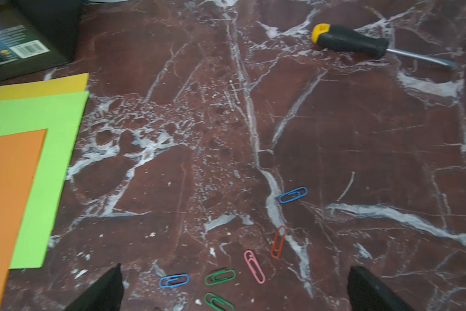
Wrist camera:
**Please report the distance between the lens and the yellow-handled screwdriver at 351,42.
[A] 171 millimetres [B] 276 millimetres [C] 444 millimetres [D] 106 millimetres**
B

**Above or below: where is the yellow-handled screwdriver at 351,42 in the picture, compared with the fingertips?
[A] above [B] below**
A

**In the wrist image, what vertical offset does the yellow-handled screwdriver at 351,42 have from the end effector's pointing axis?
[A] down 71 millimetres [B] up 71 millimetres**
B

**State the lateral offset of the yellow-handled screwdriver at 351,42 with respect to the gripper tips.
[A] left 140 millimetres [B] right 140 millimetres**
B

